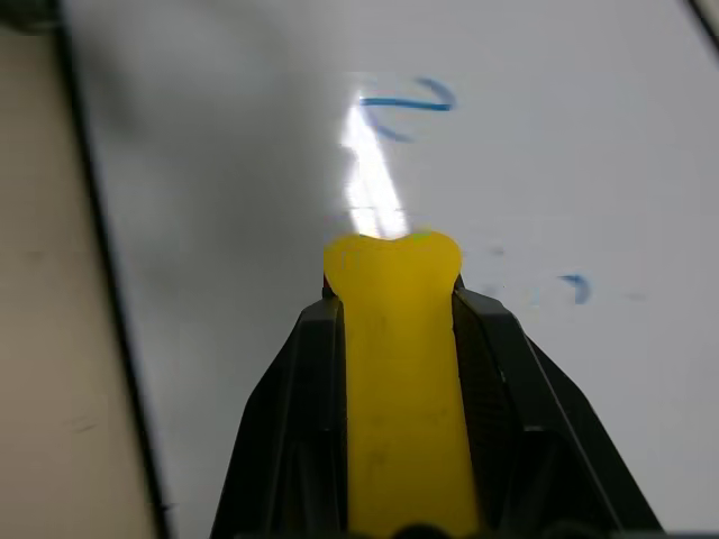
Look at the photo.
The small blue fleck at 576,286 and point 442,290 differ in depth, and the closer of them is point 442,290.
In camera coordinates, the yellow eraser at 402,370 has a depth of 3.3 in.
Measured from the camera, the closer of point 455,248 and point 448,491 is point 448,491.
The real-world distance between point 448,491 and the small blue fleck at 576,286 is approximately 3.3 in.
Checking point 172,279 against point 331,428, the one with less depth is point 331,428.
Relative to the camera, point 123,183 sits at a depth of 5.1 in.
Relative to the camera, point 572,442 sits at a depth of 2.3 in.
